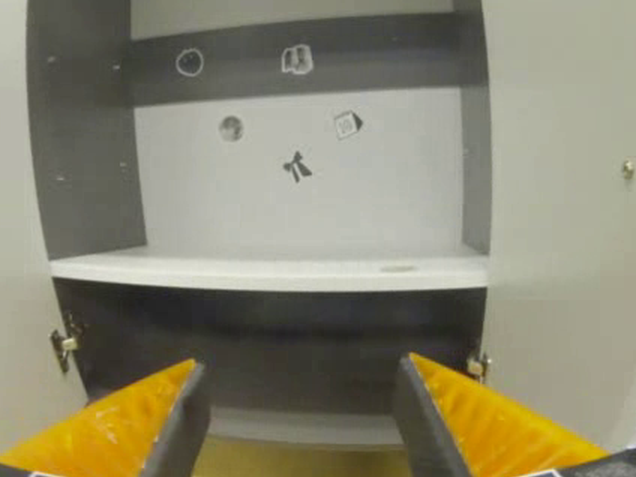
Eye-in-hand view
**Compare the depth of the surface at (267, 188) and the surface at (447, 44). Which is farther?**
the surface at (267, 188)

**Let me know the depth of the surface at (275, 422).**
59.4 centimetres

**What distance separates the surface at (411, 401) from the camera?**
13.9 centimetres

